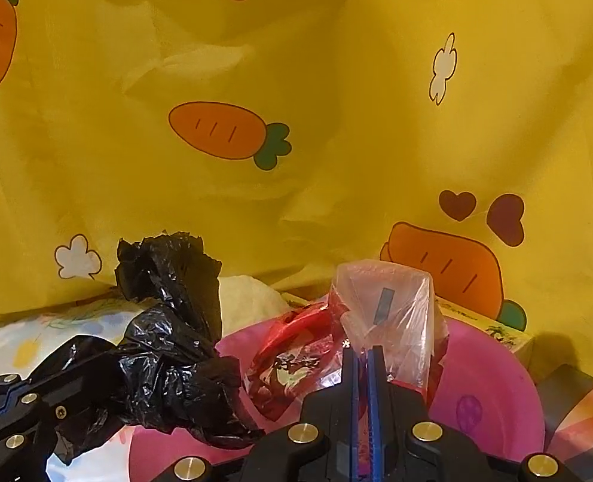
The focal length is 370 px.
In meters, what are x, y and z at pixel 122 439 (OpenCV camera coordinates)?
(-0.162, 0.167, 0.267)

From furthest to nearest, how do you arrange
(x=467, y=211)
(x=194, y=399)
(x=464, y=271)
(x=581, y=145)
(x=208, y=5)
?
1. (x=208, y=5)
2. (x=464, y=271)
3. (x=467, y=211)
4. (x=581, y=145)
5. (x=194, y=399)

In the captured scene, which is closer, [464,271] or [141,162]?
[464,271]

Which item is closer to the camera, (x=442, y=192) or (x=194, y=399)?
(x=194, y=399)

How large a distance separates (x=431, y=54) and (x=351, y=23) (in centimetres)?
15.9

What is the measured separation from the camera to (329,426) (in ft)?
0.268

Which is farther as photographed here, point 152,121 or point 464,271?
point 152,121

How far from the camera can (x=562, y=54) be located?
0.194 metres

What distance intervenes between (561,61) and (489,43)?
0.068 metres

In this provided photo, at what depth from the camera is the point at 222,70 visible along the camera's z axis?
0.447m

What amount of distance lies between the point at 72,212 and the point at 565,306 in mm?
541

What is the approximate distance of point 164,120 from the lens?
468 mm

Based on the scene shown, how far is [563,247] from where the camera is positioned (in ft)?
0.817

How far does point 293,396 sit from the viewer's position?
133 millimetres

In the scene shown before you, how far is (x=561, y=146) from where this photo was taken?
0.227 meters

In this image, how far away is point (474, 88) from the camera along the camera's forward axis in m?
0.272

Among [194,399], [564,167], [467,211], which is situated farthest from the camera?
[467,211]

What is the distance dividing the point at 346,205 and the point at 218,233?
0.186 meters

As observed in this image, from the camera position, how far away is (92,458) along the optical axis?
0.245 meters

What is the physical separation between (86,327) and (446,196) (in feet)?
1.510

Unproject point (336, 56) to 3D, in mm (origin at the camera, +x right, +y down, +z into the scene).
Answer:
(45, -249, 451)

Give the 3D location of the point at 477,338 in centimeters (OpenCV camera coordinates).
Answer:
(12.2, 6.6, 22.3)

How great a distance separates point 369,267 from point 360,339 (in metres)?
0.031
